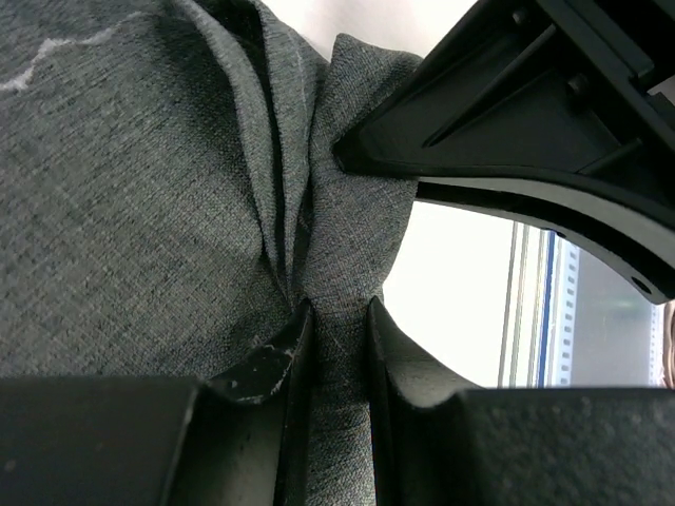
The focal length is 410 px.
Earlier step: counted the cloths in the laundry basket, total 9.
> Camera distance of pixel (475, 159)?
12.9 cm
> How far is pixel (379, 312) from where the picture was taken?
13.1 cm
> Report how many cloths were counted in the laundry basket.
9 cloths
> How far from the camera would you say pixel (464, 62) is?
13.7 cm
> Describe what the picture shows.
A close-up view from a gripper shows its black fingers pinching a fold of woven fabric, with another black jaw-like part touching the fabric above a white surface.
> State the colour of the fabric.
The fabric is dark grey.
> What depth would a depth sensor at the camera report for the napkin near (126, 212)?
12.0 cm
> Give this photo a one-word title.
Grasp
